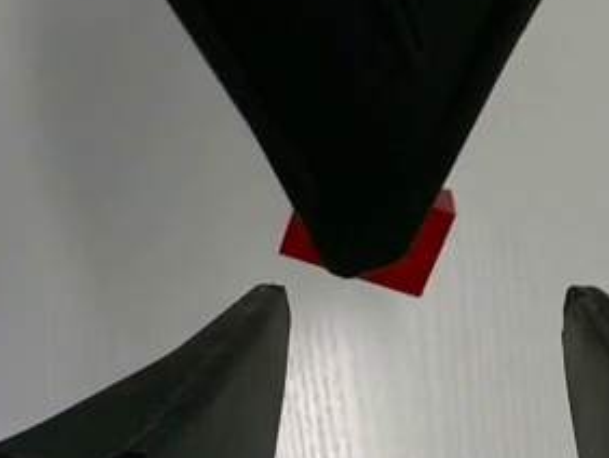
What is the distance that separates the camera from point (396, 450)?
1.074ft

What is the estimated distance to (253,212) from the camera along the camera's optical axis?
31.8 cm

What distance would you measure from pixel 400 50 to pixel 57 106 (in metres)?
0.23

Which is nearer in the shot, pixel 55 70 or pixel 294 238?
pixel 294 238

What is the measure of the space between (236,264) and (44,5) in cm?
11.3

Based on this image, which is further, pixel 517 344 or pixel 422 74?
pixel 517 344

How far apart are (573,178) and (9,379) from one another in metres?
0.22

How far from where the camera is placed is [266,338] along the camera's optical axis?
0.436 ft

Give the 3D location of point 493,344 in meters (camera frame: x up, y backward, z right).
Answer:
(-0.045, -0.328, 0.074)

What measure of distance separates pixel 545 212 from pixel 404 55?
0.23 m

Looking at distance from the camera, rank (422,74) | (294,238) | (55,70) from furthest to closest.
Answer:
1. (55,70)
2. (294,238)
3. (422,74)

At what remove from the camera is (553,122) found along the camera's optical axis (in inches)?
12.76

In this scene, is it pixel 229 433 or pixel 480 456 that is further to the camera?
pixel 480 456

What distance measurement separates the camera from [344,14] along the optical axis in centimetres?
10.3

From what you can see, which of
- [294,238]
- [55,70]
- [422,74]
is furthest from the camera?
[55,70]

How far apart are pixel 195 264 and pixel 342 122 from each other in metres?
0.21

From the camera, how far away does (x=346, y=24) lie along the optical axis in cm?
10.4

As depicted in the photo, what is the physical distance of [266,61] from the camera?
108 mm

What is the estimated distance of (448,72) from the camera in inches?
4.30

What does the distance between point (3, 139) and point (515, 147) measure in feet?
0.61

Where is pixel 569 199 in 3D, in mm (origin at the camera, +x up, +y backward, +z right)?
(11, -326, 105)

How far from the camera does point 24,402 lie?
316mm

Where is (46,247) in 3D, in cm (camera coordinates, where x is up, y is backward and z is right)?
(-0.6, -31.4, -8.8)
